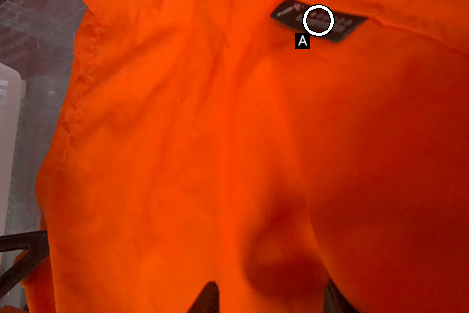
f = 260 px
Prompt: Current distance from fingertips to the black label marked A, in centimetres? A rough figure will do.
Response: 10 cm.

